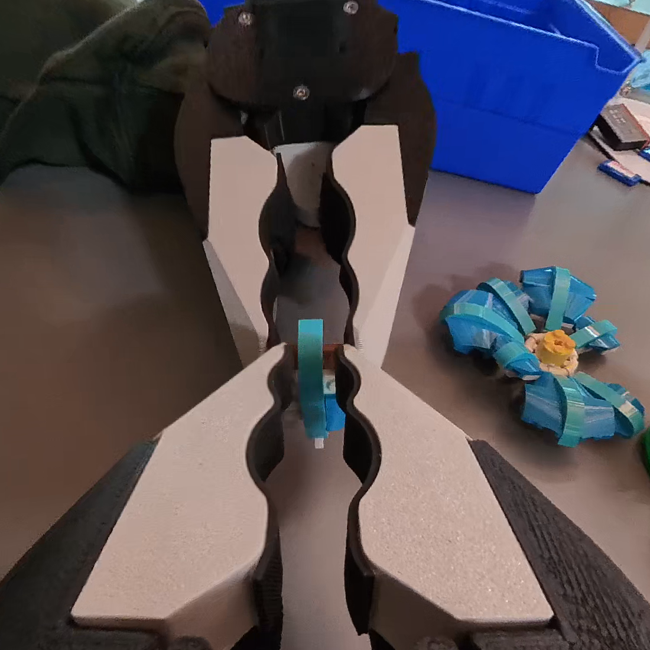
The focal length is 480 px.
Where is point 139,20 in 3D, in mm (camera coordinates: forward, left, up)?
(259, 92, 145)

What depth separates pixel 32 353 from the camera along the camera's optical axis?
0.650 ft

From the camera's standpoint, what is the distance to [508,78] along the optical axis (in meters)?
0.349

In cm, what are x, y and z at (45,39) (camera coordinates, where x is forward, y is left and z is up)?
(27.4, 14.8, 14.5)

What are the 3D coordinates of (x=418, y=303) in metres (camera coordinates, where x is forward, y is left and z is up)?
(0.279, -0.053, 0.008)

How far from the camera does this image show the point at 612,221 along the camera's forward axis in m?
0.410

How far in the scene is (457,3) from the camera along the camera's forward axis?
1.627 ft

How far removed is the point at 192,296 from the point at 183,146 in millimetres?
79

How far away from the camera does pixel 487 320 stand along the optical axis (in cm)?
24.5

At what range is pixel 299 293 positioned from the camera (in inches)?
10.31

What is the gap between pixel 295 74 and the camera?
191 millimetres

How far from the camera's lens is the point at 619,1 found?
0.730 meters

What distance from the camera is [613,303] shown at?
1.058ft
